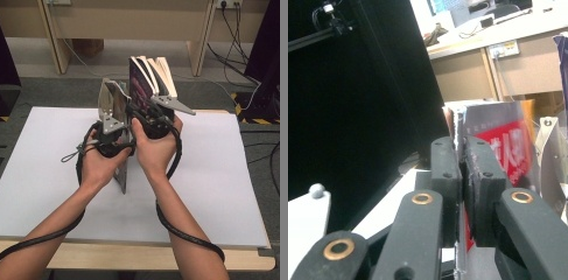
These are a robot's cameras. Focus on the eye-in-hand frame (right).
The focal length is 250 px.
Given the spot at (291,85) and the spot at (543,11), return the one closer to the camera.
the spot at (291,85)
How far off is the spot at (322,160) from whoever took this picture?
4.3 ft
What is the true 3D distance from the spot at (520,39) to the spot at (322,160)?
4.1 ft
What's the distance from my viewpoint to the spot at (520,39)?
4.6 ft
